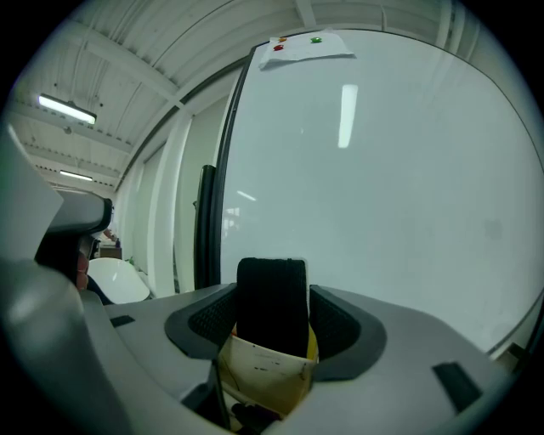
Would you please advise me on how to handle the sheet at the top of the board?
Support the sheet while gently removing the colourful pieces on it, so that it doesn't tear or fall.
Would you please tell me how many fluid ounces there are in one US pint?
There are 16 US fluid ounces in one US pint.
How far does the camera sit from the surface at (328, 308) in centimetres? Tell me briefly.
About 7.1 centimeters.
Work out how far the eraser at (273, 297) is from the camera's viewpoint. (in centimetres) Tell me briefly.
About 9.4 centimeters.
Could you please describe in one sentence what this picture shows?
This is a wide-angle indoor view of a gripper in front of a large, glossy white board, with a white ceiling and strip lights above.
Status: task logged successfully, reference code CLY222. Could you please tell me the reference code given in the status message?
The code is CLY222.
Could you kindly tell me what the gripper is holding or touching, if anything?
It appears to be holding a black, soft-looking block with a pale part below it.
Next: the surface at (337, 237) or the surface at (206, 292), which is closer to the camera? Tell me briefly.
The surface at (206, 292), I think.
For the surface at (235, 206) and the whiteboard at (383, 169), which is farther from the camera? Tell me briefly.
My answer is the surface at (235, 206).
